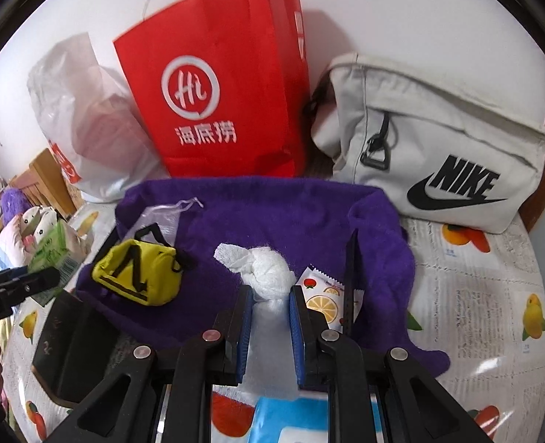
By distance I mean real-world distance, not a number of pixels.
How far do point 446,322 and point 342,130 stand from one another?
0.767ft

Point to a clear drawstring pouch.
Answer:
(166, 215)

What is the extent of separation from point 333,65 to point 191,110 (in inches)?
6.97

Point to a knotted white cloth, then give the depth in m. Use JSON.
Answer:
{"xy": [262, 267], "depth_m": 0.115}

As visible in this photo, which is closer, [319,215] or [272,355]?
[272,355]

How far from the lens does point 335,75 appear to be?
20.1cm

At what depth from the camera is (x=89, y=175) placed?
0.931 feet

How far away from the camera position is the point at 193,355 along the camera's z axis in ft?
0.19

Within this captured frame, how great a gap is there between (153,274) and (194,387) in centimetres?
18.1

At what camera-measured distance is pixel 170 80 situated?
21.9cm

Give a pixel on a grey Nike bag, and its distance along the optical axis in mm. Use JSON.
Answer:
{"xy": [439, 139], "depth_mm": 171}

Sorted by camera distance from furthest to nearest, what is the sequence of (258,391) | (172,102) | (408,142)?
(172,102) → (408,142) → (258,391)

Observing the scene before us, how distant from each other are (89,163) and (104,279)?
20.0cm

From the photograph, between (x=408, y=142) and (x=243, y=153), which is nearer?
(x=408, y=142)

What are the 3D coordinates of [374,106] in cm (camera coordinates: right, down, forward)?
(10.5, -11.9, 19.6)

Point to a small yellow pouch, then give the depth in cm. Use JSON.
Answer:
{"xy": [137, 274], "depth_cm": 21.3}

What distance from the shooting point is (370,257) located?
0.611ft

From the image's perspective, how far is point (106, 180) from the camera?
1.009 feet

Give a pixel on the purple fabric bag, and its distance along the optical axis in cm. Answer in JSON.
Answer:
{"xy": [266, 212], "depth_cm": 27.1}

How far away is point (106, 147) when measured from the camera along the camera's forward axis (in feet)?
0.91

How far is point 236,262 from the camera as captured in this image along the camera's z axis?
0.12 meters

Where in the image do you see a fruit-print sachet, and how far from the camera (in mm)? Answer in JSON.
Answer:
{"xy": [321, 297], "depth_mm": 189}

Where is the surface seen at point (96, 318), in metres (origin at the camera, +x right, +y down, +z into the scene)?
(-0.175, 0.093, 0.159)
